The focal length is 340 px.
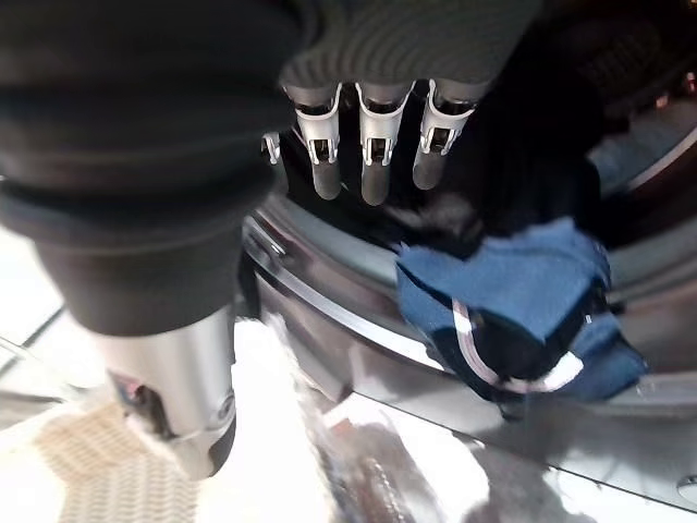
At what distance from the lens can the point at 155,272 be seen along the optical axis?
6.2cm

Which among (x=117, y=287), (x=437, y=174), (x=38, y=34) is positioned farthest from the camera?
(x=437, y=174)

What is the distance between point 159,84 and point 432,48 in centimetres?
5.2

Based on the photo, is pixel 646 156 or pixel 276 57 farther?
pixel 646 156

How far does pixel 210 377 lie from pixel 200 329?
0.01 metres

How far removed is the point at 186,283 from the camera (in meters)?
0.07

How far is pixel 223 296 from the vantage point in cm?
7.5

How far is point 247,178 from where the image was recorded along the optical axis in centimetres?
6.3

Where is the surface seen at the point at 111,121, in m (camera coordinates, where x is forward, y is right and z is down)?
(0.044, -0.028, -0.020)

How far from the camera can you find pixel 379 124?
0.14 metres

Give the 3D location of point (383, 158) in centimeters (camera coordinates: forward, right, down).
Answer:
(15.9, 2.4, -5.5)

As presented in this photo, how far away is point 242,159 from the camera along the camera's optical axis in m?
0.06

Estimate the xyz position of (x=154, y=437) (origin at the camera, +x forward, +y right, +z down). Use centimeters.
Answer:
(8.5, -4.4, 3.9)

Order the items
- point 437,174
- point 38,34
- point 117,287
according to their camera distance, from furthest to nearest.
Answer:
point 437,174, point 117,287, point 38,34

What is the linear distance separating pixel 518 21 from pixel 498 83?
0.588 ft

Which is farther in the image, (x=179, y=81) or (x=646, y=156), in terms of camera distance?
(x=646, y=156)

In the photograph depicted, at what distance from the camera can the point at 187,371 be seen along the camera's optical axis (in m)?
0.08

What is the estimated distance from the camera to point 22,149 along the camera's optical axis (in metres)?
0.04

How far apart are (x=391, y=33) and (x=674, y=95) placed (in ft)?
0.68

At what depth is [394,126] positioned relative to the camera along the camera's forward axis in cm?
14.2

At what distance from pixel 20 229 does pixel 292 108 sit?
0.05m

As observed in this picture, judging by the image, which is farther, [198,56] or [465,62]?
[465,62]

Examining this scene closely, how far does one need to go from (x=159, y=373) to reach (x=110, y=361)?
0.01 m
